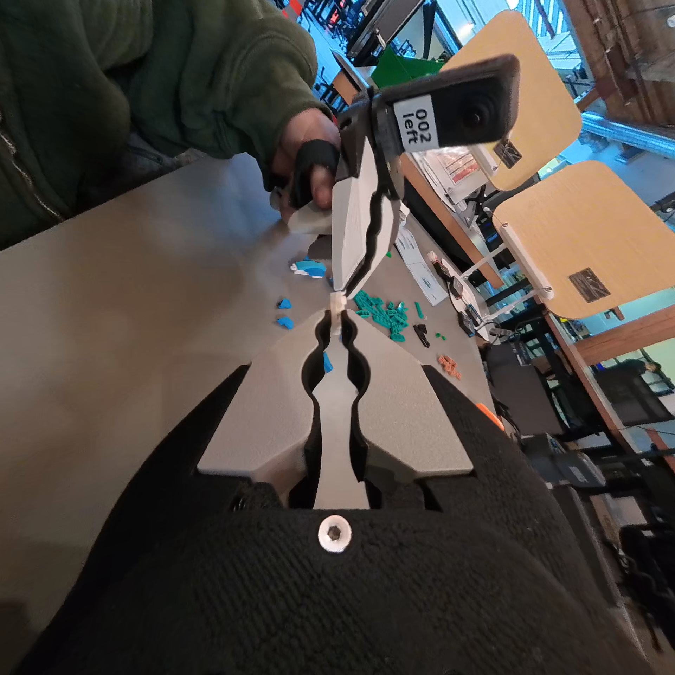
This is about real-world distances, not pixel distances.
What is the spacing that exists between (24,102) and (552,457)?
68.8 centimetres

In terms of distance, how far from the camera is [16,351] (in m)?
0.126

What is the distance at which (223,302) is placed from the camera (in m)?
0.217

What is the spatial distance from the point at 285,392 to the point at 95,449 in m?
0.110

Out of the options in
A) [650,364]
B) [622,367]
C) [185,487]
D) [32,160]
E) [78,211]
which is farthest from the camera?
[650,364]

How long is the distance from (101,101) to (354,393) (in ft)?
0.912

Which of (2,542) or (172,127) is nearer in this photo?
(2,542)

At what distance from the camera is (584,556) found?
363 millimetres

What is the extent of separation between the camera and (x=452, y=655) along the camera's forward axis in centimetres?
3.8

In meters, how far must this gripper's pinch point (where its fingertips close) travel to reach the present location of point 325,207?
0.079

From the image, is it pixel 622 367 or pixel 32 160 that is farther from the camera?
pixel 622 367

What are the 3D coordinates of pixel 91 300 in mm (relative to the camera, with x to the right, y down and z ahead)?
(-136, -21, 156)

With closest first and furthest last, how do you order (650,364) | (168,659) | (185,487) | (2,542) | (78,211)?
(168,659)
(185,487)
(2,542)
(78,211)
(650,364)

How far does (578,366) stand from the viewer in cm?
163.4

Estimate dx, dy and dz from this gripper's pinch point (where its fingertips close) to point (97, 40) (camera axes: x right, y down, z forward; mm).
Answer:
(-143, -163, 15)

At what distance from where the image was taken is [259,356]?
0.330 ft

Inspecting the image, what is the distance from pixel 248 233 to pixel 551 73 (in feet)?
2.864

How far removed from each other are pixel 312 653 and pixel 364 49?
2139 mm

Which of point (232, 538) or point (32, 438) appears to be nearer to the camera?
point (232, 538)

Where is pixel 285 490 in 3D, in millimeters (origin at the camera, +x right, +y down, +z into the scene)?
(-13, 39, 73)

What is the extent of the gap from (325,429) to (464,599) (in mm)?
190

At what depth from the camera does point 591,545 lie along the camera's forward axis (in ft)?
1.194

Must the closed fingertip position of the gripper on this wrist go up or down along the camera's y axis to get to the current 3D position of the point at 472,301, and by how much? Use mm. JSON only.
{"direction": "up", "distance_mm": 82}

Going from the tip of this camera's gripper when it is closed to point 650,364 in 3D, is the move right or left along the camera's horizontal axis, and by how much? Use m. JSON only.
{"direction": "right", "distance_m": 3.609}

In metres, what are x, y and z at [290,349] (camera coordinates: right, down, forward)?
(-0.017, 0.005, 0.103)

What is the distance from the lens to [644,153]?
15.115 feet

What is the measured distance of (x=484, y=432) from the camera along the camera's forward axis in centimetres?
7.3
